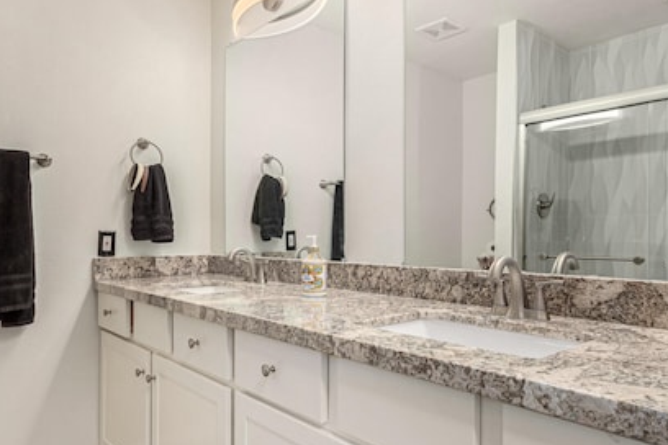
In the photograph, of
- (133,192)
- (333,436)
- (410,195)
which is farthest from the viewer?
(133,192)

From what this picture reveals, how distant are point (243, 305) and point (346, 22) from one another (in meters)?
1.10

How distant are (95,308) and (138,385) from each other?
0.55 metres

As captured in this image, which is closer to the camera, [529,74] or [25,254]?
[529,74]

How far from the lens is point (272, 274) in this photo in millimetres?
2072

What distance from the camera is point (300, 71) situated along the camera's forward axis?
204 cm

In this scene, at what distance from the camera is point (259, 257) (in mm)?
2144

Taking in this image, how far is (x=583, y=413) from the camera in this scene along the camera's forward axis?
590mm

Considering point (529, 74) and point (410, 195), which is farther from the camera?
point (410, 195)

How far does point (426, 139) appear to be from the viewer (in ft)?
5.08

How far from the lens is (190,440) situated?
1.44 m

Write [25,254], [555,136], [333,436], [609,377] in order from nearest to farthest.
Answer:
[609,377]
[333,436]
[555,136]
[25,254]

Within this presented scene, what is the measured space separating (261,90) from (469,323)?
4.96 feet

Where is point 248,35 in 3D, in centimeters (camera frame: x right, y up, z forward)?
(-39, 85, 226)

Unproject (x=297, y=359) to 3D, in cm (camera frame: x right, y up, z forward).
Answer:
(-8, -30, 106)

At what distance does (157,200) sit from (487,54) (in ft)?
5.08

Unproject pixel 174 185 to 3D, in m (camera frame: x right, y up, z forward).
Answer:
(-0.78, 0.18, 2.42)

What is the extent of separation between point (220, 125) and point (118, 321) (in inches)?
42.3

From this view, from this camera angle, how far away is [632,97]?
1.09m

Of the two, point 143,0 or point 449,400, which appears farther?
point 143,0

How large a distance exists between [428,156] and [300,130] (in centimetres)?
68

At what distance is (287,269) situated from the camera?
6.56 feet

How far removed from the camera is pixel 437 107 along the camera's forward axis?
1.51 metres
